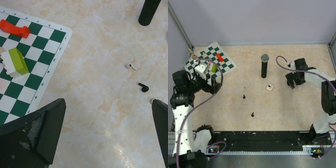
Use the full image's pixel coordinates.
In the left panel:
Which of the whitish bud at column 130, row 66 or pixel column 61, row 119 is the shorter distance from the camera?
Pixel column 61, row 119.
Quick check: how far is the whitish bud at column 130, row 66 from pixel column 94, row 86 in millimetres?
113 millimeters.
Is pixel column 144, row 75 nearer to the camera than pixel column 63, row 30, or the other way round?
Pixel column 144, row 75.
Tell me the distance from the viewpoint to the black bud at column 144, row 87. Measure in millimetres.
375 millimeters.
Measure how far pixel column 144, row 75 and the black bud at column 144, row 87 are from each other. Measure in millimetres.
39 millimeters.
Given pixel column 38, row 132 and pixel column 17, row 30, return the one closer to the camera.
Pixel column 38, row 132.
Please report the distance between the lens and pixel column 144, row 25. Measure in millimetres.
437 millimeters.
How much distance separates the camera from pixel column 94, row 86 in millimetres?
399 millimeters.
